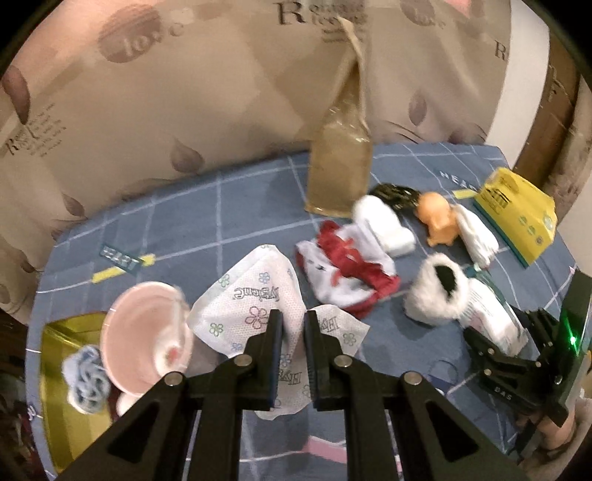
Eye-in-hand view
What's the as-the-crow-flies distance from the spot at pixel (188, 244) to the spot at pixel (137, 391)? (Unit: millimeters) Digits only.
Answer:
201
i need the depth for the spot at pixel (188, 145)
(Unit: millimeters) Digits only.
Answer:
303
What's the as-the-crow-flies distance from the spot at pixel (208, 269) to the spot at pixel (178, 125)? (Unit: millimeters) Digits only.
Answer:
226
